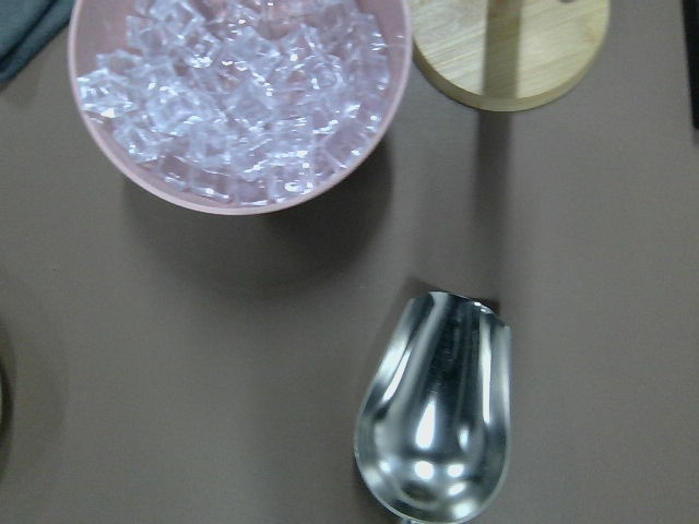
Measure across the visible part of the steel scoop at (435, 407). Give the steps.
True span ≈ 9.9 cm
Edges: (362, 407), (508, 407)
Span in pixels = 508 − 362 = 146 px
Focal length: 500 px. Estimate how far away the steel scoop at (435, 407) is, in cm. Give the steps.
Distance from the camera = focal length × true span ÷ span in pixels = 500 × 9.9 ÷ 146 = 33.9 cm
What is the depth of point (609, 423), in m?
0.36
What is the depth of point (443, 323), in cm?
34.7
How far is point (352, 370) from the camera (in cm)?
36.8
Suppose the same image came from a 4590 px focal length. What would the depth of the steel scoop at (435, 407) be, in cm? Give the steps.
Distance from the camera = focal length × true span ÷ span in pixels = 4590 × 9.9 ÷ 146 = 311.2 cm
